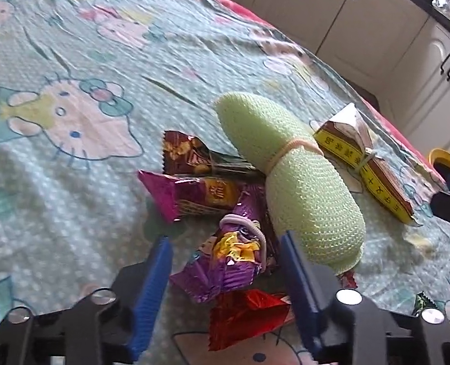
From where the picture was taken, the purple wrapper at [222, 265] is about eleven centimetres away.
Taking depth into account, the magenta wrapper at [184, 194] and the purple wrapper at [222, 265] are five centimetres apart.
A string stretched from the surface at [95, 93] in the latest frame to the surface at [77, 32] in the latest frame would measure ten centimetres.
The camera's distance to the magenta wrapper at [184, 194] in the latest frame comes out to fifteen centimetres.
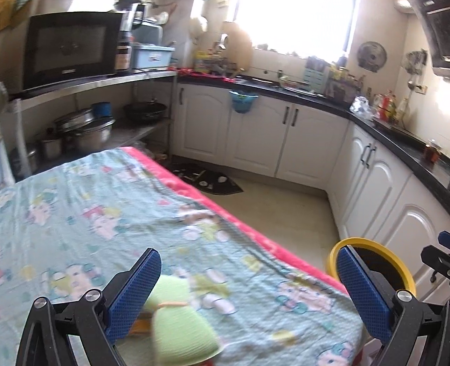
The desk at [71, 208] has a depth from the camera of thirty-eight centimetres.
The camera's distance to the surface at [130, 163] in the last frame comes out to fifty-seven centimetres.
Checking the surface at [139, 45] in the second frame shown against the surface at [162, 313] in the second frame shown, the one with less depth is the surface at [162, 313] in the second frame shown.
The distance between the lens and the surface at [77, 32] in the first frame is twenty-four centimetres.
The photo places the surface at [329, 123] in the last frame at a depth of one hundred thirty-one centimetres.
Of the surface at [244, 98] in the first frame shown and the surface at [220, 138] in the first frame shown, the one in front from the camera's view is the surface at [244, 98] in the first frame shown.
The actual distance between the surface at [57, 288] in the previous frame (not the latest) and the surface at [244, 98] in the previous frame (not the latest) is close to fifteen centimetres.
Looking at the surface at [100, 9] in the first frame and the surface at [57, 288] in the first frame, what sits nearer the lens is the surface at [57, 288] in the first frame.
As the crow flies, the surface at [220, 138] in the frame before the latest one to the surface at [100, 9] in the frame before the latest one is twenty-three centimetres.
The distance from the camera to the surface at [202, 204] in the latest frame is forty-seven centimetres.
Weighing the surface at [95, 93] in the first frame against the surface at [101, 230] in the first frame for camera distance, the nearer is the surface at [101, 230] in the first frame.
